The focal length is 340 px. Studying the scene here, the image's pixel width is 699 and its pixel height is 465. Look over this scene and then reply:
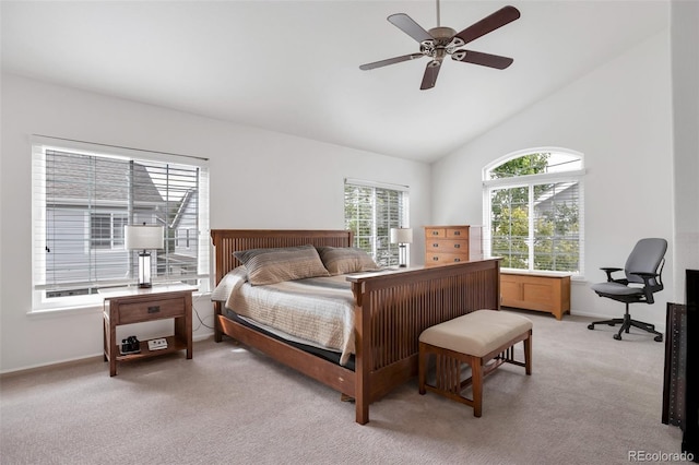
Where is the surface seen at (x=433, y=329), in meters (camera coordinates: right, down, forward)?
(0.60, 0.69, 2.45)

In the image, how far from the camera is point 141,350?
3.12 metres

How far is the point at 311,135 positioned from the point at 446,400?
3616 millimetres

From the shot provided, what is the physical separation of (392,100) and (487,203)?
268cm

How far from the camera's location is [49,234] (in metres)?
3.04

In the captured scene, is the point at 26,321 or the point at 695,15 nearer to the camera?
the point at 695,15

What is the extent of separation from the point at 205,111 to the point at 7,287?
2360mm

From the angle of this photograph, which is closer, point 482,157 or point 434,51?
point 434,51

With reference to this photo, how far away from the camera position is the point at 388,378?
7.70 feet

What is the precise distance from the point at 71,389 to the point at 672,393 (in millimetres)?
4100

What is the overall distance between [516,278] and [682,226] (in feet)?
10.2

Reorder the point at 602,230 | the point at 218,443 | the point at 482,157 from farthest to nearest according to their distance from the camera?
the point at 482,157 > the point at 602,230 > the point at 218,443

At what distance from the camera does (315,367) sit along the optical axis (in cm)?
248

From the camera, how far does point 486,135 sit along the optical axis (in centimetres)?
582

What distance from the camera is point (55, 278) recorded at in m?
3.06

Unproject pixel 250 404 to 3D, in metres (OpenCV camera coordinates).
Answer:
(-0.68, 1.19, 2.38)

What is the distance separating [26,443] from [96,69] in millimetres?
2768

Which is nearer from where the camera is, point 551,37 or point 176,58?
point 176,58

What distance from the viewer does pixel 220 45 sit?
2924 mm

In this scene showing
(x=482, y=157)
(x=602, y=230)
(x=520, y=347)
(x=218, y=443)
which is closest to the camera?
(x=218, y=443)

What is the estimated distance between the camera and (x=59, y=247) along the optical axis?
10.1ft

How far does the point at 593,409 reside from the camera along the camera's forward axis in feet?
7.43

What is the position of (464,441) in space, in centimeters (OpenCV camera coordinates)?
(65, 118, 193)
